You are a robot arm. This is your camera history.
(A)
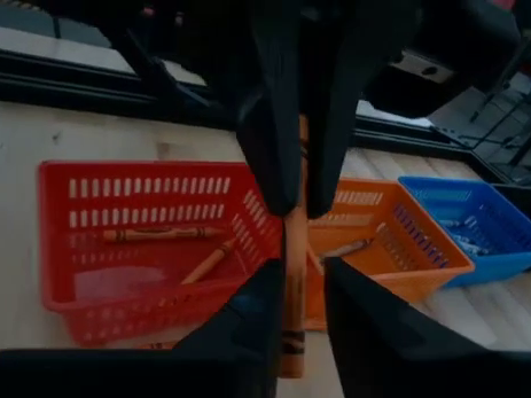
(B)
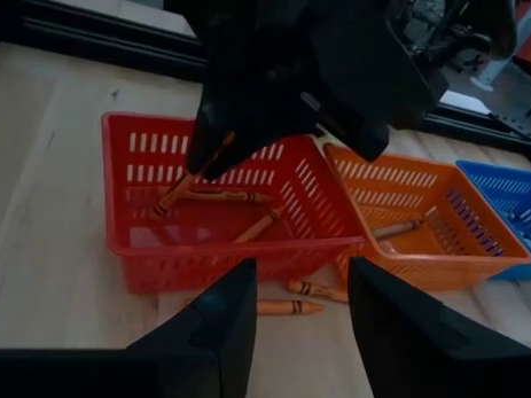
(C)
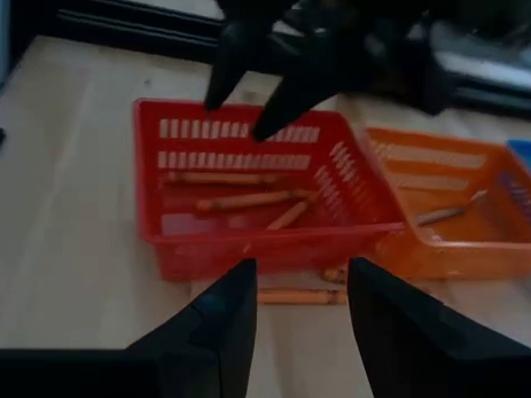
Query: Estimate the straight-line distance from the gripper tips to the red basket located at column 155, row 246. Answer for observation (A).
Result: 19.8 cm in a straight line.
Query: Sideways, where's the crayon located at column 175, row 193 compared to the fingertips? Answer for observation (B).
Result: That's 7.5 cm left.
